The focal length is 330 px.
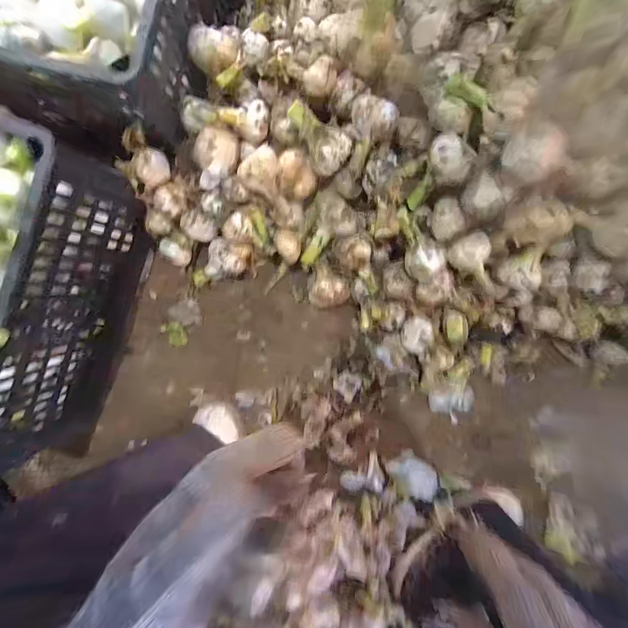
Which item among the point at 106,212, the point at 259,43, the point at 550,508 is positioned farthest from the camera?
the point at 550,508

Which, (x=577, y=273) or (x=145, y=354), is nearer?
(x=577, y=273)

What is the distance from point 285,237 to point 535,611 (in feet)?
1.448

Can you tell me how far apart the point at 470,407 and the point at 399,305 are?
207 millimetres

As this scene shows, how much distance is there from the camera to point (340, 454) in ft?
1.808

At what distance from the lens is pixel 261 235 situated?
47.9 cm

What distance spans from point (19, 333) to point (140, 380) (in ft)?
0.736

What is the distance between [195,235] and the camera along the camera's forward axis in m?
0.502

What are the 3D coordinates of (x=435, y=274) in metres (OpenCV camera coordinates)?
(0.158, -0.051, 0.425)

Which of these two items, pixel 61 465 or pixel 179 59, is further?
pixel 61 465

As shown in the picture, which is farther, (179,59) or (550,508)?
(550,508)

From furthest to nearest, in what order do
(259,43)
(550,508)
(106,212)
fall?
1. (550,508)
2. (106,212)
3. (259,43)

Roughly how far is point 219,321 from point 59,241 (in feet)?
0.800

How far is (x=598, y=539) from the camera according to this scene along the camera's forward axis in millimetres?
540

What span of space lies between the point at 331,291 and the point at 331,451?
0.905 ft

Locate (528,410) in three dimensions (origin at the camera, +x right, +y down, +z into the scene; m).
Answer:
(0.355, 0.159, 0.543)

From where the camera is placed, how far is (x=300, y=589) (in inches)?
20.02

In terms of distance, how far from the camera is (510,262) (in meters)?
0.417

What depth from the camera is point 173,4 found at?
380 millimetres

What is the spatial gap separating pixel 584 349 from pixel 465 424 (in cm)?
21.8

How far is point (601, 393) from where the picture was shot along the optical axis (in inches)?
20.93

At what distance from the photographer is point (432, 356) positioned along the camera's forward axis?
1.625 ft

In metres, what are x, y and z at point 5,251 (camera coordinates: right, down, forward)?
(-0.319, -0.065, 0.340)
